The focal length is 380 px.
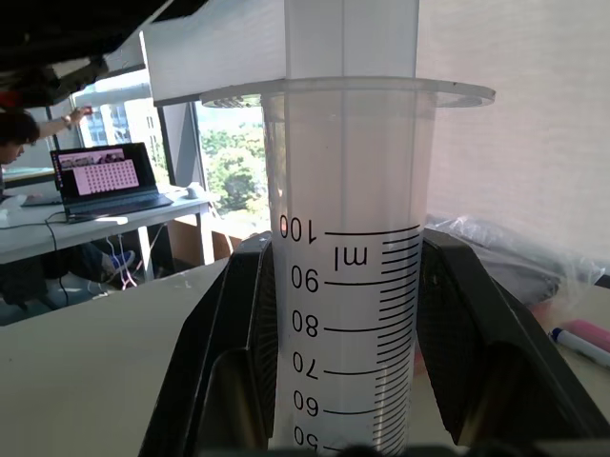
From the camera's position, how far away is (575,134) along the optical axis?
643mm

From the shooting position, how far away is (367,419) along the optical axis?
0.285 feet

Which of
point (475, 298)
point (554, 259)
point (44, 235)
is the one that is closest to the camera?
point (475, 298)

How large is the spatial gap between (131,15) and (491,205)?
0.823 meters

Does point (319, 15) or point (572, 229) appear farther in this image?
point (572, 229)

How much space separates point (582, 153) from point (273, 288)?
0.755m

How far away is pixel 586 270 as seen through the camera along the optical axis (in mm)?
448

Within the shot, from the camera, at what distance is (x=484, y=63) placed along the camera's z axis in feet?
2.422

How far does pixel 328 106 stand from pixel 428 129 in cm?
2.2

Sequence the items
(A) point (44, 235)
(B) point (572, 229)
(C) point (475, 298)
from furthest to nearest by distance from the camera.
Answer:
(A) point (44, 235) → (B) point (572, 229) → (C) point (475, 298)

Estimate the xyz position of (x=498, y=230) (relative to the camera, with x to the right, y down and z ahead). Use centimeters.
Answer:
(26.5, 0.4, 50.1)

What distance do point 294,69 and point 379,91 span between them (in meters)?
0.020

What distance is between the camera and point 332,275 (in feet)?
0.249

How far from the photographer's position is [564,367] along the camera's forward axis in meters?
0.060

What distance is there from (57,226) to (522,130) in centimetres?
124.5

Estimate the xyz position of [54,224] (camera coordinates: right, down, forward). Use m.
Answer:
(-0.758, -0.011, 1.158)

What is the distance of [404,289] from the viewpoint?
0.080m

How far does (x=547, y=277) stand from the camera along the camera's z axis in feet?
1.382

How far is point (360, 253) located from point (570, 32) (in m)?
0.769

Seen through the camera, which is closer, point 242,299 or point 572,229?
point 242,299

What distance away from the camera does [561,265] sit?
1.446 feet

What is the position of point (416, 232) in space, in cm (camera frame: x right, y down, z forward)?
(2.4, 0.1, 7.9)

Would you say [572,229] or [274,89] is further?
[572,229]
